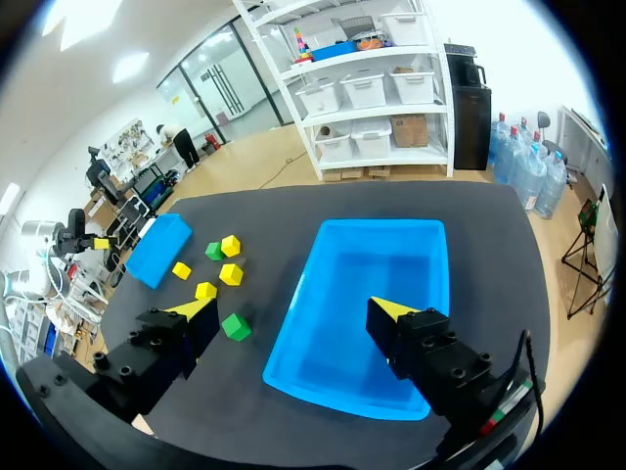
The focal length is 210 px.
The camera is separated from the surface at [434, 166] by 135 cm.
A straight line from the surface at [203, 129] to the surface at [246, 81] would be 155 cm long.
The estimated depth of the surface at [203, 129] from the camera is 365 cm.
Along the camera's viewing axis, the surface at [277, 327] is 29 cm out.
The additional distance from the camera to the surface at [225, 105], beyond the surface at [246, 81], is 43 cm.
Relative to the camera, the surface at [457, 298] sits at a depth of 21 cm.
